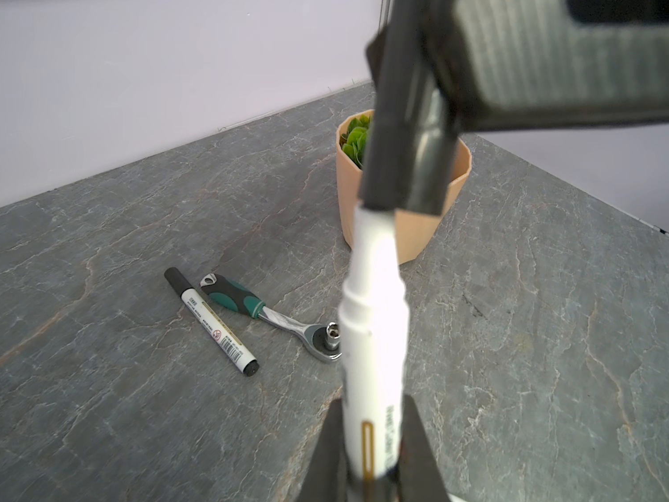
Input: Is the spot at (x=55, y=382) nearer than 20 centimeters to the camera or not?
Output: No
